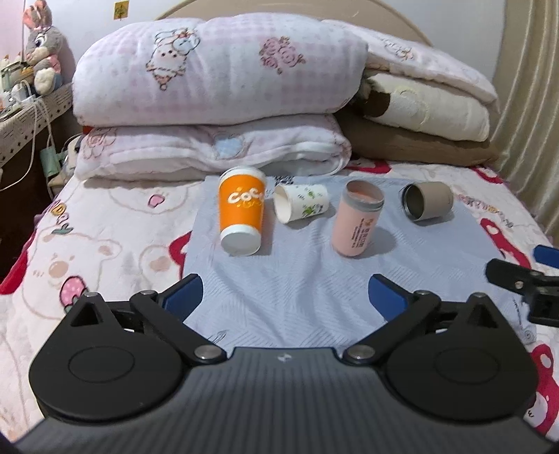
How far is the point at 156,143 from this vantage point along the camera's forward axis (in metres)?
0.460

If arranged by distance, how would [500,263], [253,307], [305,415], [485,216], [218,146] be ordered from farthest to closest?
[485,216]
[218,146]
[253,307]
[500,263]
[305,415]

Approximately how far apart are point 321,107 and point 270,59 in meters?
0.152

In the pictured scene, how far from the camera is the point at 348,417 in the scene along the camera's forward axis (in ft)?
0.128

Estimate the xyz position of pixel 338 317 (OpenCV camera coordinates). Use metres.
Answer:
(0.073, 0.133, 0.320)

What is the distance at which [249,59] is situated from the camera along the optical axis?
405mm

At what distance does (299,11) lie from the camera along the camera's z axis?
2.453ft

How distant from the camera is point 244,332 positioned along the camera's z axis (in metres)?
0.295

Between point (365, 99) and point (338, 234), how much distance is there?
42.8 cm

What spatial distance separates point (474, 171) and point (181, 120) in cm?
90.9

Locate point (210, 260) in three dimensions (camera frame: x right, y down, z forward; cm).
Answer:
(-10.9, 6.7, 37.9)

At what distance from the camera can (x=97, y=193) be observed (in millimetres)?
477

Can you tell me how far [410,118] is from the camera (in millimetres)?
611

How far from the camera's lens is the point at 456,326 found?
6.4cm

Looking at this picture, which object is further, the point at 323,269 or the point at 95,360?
the point at 323,269

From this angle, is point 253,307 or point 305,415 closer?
point 305,415

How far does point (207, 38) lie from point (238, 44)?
0.064 metres

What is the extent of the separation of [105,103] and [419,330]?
0.553 metres

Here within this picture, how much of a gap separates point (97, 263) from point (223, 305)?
22.9cm

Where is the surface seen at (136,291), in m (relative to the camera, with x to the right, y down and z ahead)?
(-0.207, 0.106, 0.316)

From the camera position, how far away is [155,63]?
377 mm

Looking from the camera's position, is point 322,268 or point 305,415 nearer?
point 305,415

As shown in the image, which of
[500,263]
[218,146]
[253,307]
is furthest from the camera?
[218,146]
